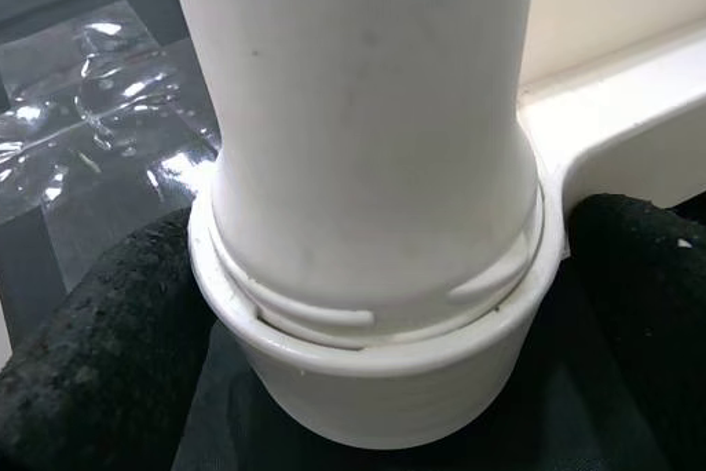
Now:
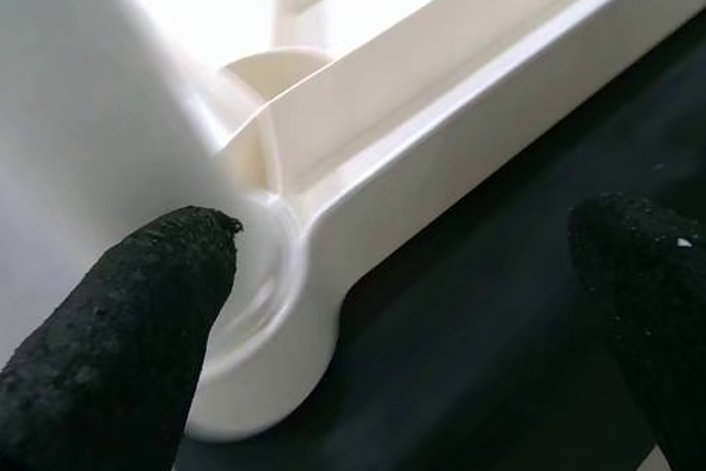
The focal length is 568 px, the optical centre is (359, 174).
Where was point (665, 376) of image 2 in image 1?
on the gripper
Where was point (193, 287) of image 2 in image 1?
on the gripper
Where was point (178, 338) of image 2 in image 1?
on the gripper
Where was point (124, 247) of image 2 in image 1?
on the gripper
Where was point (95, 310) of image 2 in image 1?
on the gripper
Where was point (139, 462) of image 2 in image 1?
on the gripper
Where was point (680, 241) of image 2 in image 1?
on the gripper
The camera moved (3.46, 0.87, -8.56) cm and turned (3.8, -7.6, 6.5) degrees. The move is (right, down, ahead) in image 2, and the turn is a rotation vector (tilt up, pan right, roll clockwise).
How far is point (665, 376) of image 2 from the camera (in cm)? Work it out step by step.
In image 1: it moves with the camera, so can't triangulate
Depth by eye ≈ 7.6 cm
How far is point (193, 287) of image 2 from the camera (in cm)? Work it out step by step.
In image 1: it moves with the camera, so can't triangulate
Depth by eye ≈ 8.2 cm
